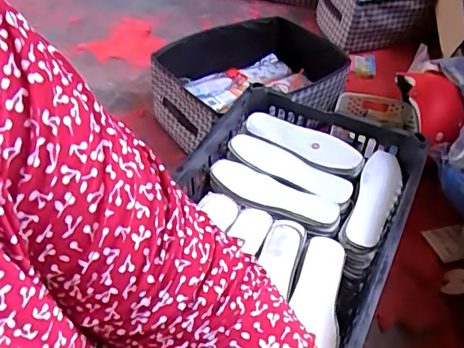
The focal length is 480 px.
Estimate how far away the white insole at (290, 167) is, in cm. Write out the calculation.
Opposite edges: (229, 141), (351, 196)
True size ≈ 23.6 cm
Apparent size = sqrt((351 - 229)^2 + (196 - 141)^2) = 134 px
Distance from the camera = focal length * true size / apparent size = 480 * 23.6 / 134 = 84.5 cm
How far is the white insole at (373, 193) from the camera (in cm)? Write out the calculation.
Opposite edges: (390, 153), (359, 247)
True size ≈ 16.3 cm
Apparent size = sqrt((390 - 359)^2 + (247 - 153)^2) = 99 px
Distance from the camera = focal length * true size / apparent size = 480 * 16.3 / 99 = 79.0 cm
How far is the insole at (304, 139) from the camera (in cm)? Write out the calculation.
Opposite edges: (248, 116), (362, 165)
True size ≈ 22.5 cm
Apparent size = sqrt((362 - 248)^2 + (165 - 116)^2) = 124 px
Distance from the camera = focal length * true size / apparent size = 480 * 22.5 / 124 = 87.1 cm
